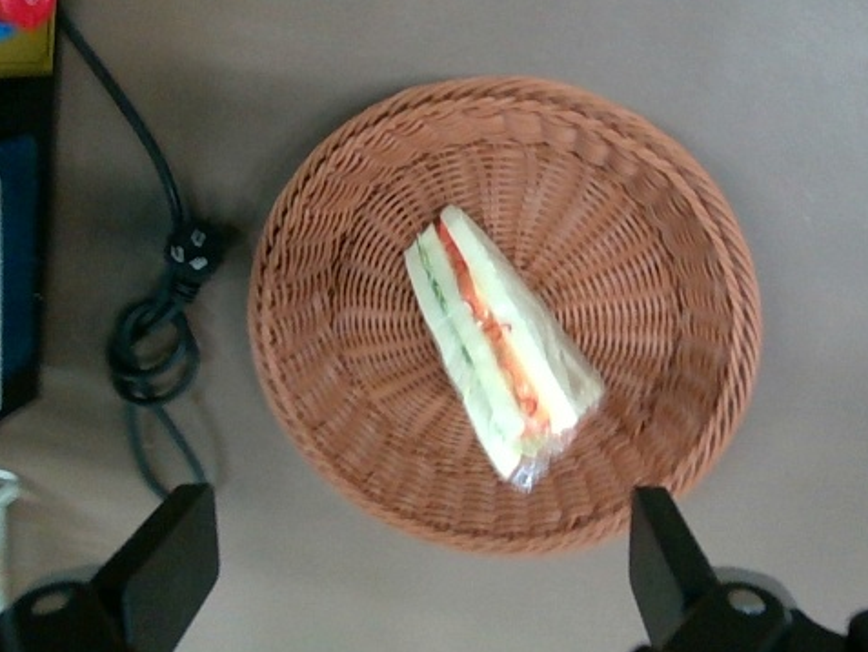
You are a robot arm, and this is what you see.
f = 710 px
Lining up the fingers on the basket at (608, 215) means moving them nine centimetres to the right and four centimetres up.
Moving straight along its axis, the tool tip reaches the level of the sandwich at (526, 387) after nineteen centimetres.
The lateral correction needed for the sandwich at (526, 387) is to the right.
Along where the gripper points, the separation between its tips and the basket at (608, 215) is twenty-seven centimetres.
